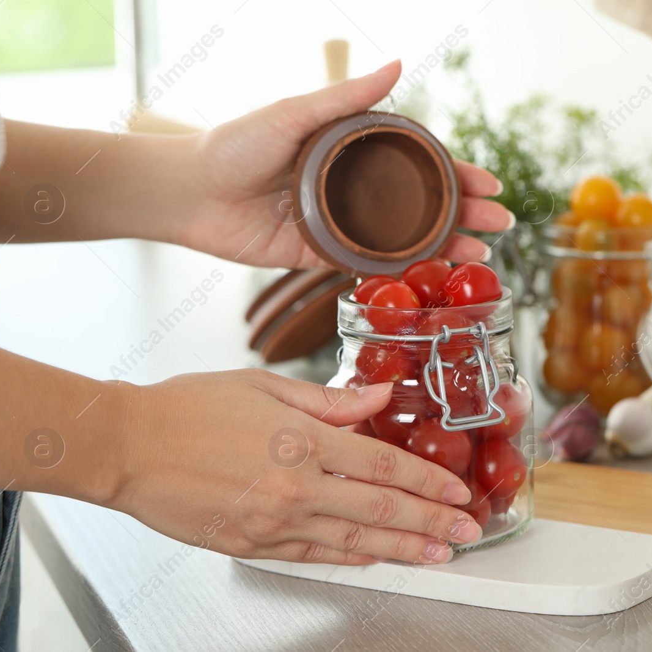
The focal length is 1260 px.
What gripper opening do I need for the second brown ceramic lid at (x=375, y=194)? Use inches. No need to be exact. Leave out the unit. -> 4
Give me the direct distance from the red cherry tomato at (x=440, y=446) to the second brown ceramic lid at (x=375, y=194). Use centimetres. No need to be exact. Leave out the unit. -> 18
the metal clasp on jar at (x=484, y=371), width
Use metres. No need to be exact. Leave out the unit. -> 0.04
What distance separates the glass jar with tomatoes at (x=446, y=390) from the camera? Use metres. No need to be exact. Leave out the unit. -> 0.63
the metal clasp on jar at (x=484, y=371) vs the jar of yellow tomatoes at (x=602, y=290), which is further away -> jar of yellow tomatoes
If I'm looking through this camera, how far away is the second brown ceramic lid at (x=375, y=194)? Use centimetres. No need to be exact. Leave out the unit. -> 74
